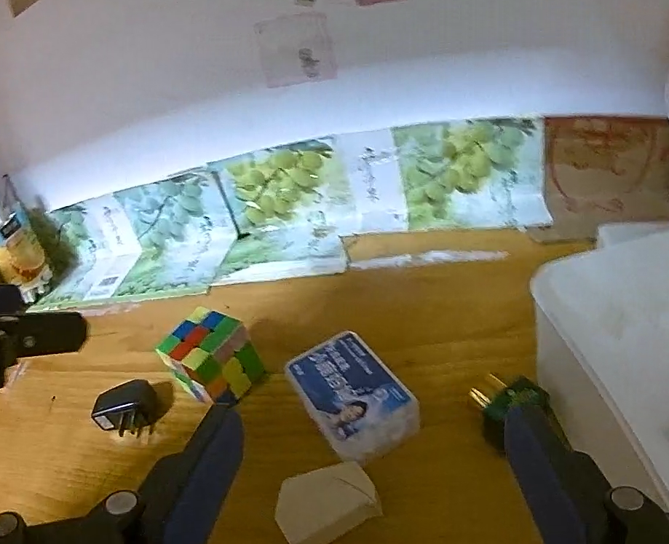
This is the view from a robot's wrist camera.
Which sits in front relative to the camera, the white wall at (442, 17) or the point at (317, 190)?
the white wall at (442, 17)
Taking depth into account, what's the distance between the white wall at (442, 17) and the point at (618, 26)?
I get 17.7 cm.
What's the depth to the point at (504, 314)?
Its depth is about 34.3 cm.
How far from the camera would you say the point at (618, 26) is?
About 32.6 cm.
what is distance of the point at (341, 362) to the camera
Estimated at 30.0 cm.
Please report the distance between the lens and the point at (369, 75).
Depth: 41.2 cm.
